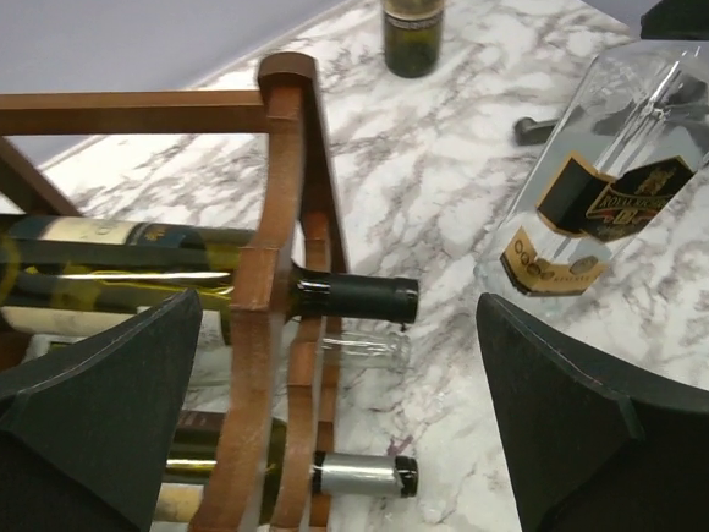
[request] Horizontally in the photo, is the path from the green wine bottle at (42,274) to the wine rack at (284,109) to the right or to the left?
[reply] Right.
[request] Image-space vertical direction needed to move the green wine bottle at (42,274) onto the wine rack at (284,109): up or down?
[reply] Up.
